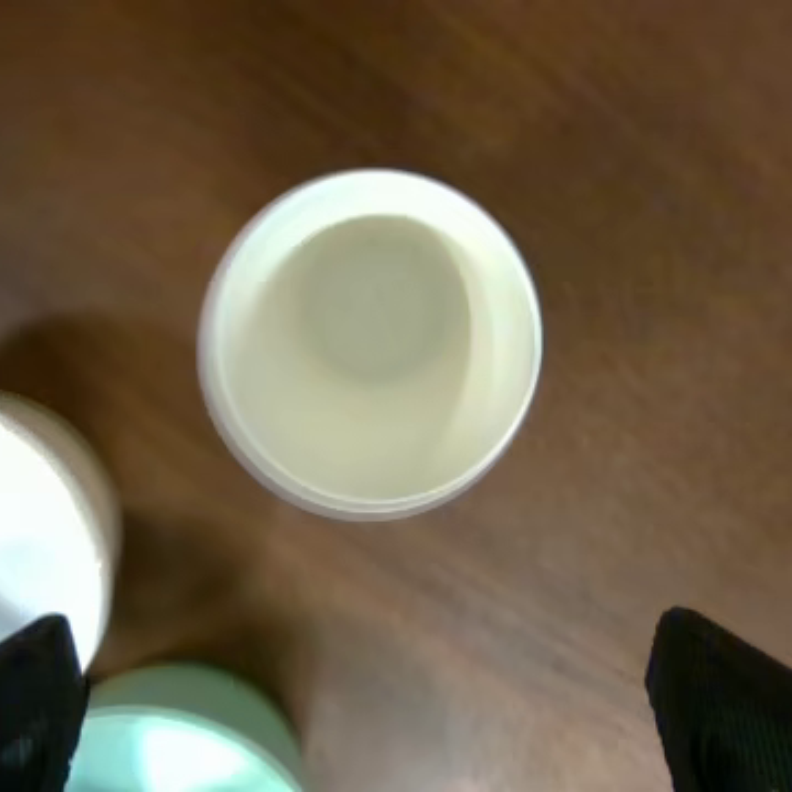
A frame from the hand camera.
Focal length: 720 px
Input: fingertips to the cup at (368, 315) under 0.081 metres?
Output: No
